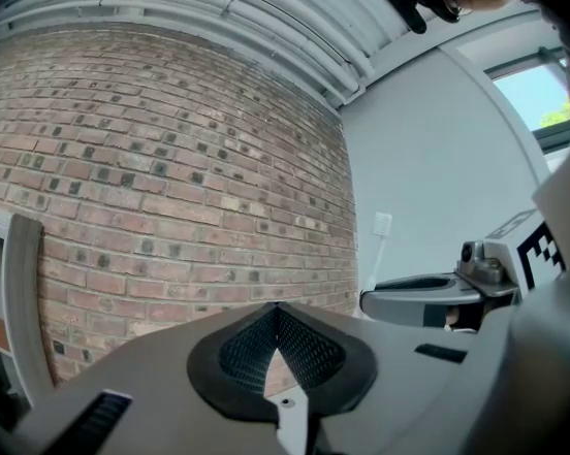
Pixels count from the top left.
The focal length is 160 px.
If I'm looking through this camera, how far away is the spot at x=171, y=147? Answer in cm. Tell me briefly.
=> It's 39.8 centimetres away.
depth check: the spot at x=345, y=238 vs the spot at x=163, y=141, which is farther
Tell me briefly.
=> Looks like the spot at x=345, y=238.
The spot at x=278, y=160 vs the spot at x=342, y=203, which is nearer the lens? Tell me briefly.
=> Closer: the spot at x=278, y=160
